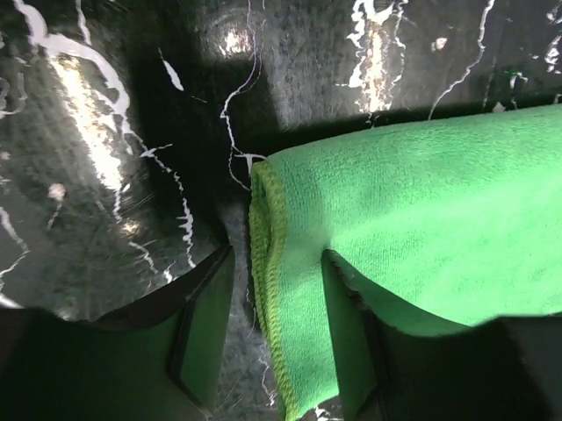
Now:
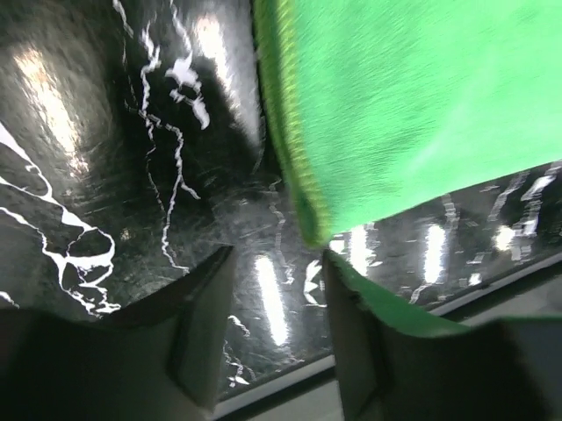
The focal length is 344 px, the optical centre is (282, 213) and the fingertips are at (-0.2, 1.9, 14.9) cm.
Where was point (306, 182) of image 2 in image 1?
[280, 380]
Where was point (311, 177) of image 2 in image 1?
[284, 375]
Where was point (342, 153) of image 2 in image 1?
[313, 350]
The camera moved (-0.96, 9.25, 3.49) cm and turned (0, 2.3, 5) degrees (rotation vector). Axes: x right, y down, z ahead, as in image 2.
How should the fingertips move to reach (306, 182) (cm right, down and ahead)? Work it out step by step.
Same point in image 1: (280, 380)
Lens distortion: small
Without the rotation = (280, 380) rotated by (0, -2.3, -5) degrees = (281, 380)
Shift in y = 380 - 182 = 198 px
Pixels from centre = 380 - 213 = 167 px
Depth = (focal length · move down - pixels from centre · move ahead) / shift = (344 · 9.25 - 167 · 3.49) / 198 = (3182 - 582.83) / 198 = 2599.17 / 198 = 13.1 cm
Right of the camera = (x - centre x) · depth / focal length = (306 - 282) · 13.1 / 344 = 0.9 cm
Down from the camera = (y - centre y) · depth / focal length = (182 - 213) · 13.1 / 344 = -1.2 cm
From the fingertips = (right, down, depth) - fingertips = (0.9, -1.2, 13.1) - (-0.2, 1.9, 14.9) = (1.1, -3.1, -1.8) cm
Between the fingers? no
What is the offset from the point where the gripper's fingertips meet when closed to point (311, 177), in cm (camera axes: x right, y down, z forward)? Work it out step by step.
Same point in image 1: (284, 375)
Lens distortion: small
Without the rotation = (284, 375) rotated by (0, -2.3, -5) degrees = (284, 375)
Shift in y = 375 - 177 = 198 px
Pixels from centre = 375 - 213 = 162 px
Depth = (focal length · move down - pixels from centre · move ahead) / shift = (344 · 9.25 - 162 · 3.49) / 198 = (3182 - 565.38) / 198 = 2616.62 / 198 = 13.2 cm
Right of the camera = (x - centre x) · depth / focal length = (311 - 282) · 13.2 / 344 = 1.1 cm
Down from the camera = (y - centre y) · depth / focal length = (177 - 213) · 13.2 / 344 = -1.4 cm
From the fingertips = (right, down, depth) - fingertips = (1.1, -1.4, 13.2) - (-0.2, 1.9, 14.9) = (1.3, -3.3, -1.7) cm
Between the fingers? no
